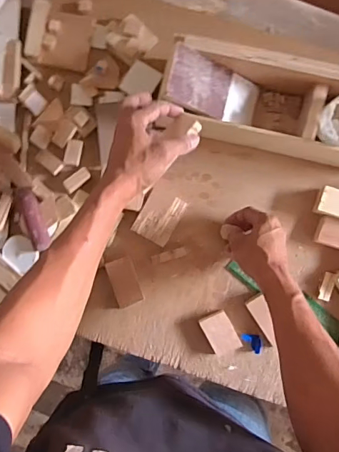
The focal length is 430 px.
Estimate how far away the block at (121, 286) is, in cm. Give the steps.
Edges: (116, 259), (132, 305)
Actual size ≈ 7.5 cm
Size in the image = √((132 - 116)² + (305 - 259)²) = 49 px
Distance from the camera = focal length × actual size / size in the image = 430 × 7.5 / 49 = 65.8 cm
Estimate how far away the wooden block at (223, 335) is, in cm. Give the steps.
Edges: (210, 314), (231, 353)
Actual size ≈ 6.9 cm
Size in the image = √((231 - 210)² + (353 - 314)²) = 44 px
Distance from the camera = focal length × actual size / size in the image = 430 × 6.9 / 44 = 67.4 cm
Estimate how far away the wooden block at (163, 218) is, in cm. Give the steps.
Edges: (176, 196), (150, 241)
Actual size ≈ 7.9 cm
Size in the image = √((176 - 150)² + (241 - 196)²) = 52 px
Distance from the camera = focal length × actual size / size in the image = 430 × 7.9 / 52 = 65.3 cm
